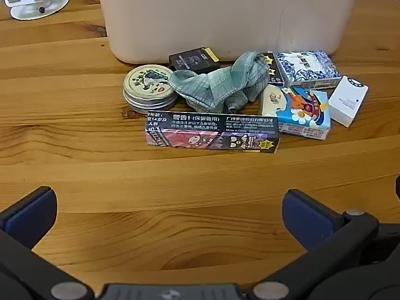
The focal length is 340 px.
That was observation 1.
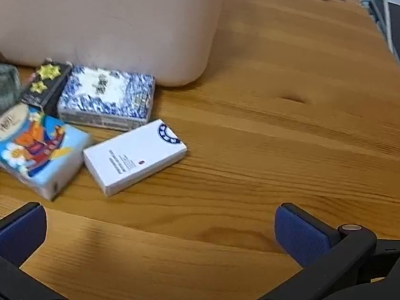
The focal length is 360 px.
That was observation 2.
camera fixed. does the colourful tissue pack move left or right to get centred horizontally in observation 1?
Left
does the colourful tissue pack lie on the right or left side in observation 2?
Left
